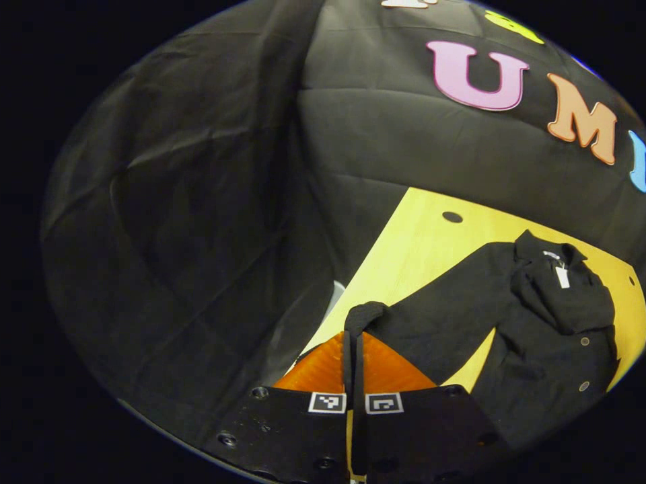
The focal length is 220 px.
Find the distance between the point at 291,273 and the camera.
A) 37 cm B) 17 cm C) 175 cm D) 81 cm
D
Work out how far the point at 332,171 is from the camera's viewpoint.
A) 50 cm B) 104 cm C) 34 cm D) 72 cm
D
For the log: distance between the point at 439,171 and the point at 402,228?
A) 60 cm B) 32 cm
B
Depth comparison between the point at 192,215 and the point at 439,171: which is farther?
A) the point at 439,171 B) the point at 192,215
A
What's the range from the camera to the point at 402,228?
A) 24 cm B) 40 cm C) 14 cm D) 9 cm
B
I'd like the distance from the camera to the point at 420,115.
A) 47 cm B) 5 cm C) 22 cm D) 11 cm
A
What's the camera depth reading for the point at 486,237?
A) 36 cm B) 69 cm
A
